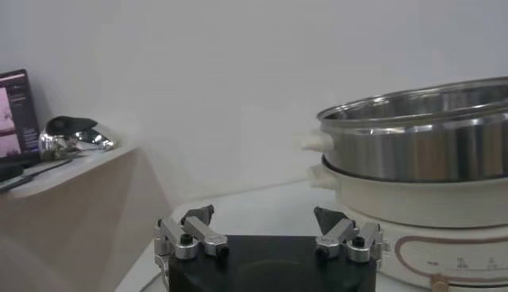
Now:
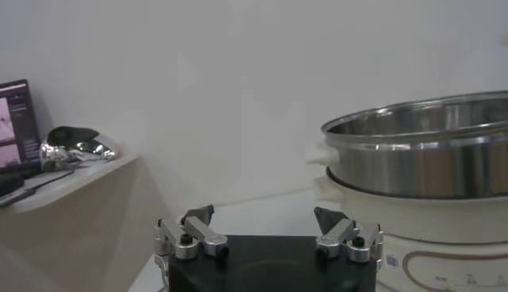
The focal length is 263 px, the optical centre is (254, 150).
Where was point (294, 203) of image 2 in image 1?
[292, 193]
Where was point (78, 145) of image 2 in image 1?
[77, 135]
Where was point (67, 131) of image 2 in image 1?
[66, 121]
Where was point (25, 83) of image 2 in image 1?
[24, 73]
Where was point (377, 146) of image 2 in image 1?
[371, 130]
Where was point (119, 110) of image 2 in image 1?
[118, 100]
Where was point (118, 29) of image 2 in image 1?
[116, 18]
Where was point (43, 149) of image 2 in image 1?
[42, 139]
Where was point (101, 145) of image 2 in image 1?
[100, 135]
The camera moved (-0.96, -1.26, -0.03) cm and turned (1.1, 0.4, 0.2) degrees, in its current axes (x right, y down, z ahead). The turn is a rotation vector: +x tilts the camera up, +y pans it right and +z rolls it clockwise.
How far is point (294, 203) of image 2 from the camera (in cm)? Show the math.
Match in image 1: (292, 193)
Lens distortion: small
Without the rotation = (292, 193) rotated by (-1.1, -0.4, -0.2) degrees = (290, 198)
Shift in y = 198 − 203 = -5 px, too small to triangulate
Depth ≈ 67.8 cm
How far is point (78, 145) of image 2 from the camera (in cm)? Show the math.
Match in image 1: (77, 135)
Lens distortion: small
Without the rotation = (77, 135) rotated by (-1.1, -0.4, -0.2) degrees = (74, 141)
Shift in x = 74 − 78 = -4 px, too small to triangulate
Depth ≈ 67.6 cm
